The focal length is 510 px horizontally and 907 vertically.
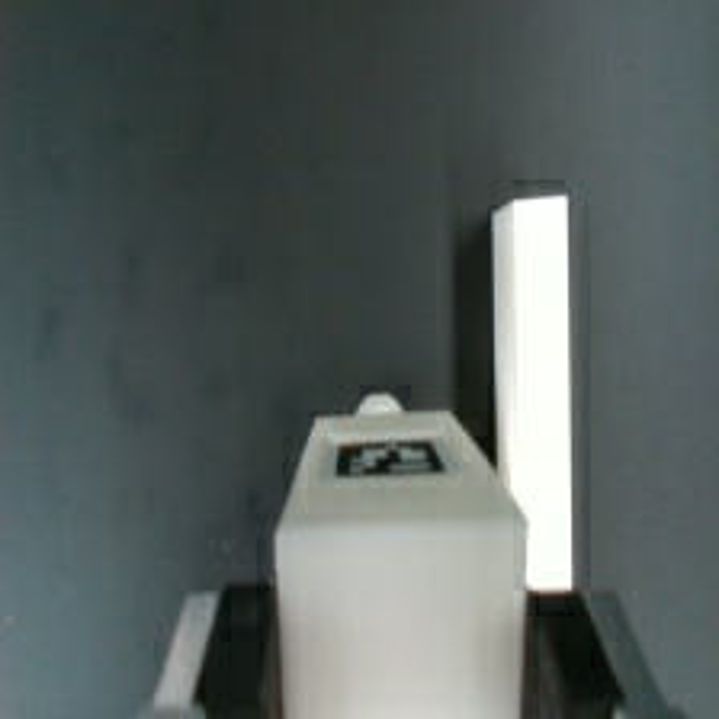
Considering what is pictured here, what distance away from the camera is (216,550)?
0.745ft

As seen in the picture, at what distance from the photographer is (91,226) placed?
0.22 meters

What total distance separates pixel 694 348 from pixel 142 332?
245mm

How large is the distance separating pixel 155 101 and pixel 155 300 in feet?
0.16

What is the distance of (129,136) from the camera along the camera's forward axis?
0.22 metres

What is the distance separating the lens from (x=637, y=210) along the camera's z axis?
0.740 ft

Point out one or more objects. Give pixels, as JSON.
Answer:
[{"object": "leg", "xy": [396, 531]}]

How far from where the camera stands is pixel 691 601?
0.23 metres

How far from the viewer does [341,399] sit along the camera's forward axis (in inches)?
8.90

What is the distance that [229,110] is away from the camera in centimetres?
22.2

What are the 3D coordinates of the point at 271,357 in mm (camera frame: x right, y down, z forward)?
(-41, 1, 225)

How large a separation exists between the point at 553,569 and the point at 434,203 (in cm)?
9.8

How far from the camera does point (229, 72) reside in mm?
222

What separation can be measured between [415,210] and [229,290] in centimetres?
8.5

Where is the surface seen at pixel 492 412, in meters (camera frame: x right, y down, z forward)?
(0.057, 0.015, 0.227)
